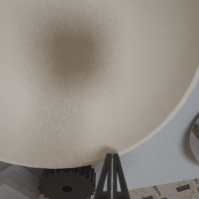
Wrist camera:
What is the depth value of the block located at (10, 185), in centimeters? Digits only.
15.9
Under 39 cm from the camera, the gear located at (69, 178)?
Yes.
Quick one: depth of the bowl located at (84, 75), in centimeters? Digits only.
12.2
